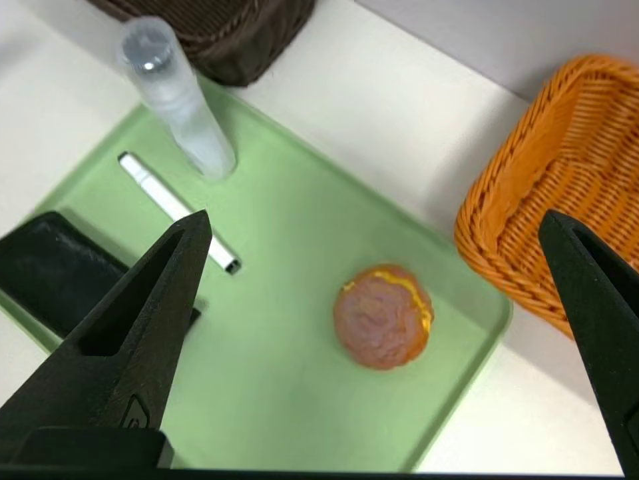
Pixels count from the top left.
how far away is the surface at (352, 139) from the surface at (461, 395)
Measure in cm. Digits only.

23.7

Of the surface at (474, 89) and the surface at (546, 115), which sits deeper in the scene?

surface at (474, 89)

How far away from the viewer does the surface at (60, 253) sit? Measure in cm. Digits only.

34.2

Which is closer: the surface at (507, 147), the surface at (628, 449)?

surface at (628, 449)

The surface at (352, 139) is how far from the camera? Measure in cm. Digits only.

39.9

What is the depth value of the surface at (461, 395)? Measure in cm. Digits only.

32.0

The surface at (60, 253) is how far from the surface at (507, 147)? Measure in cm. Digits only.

34.3

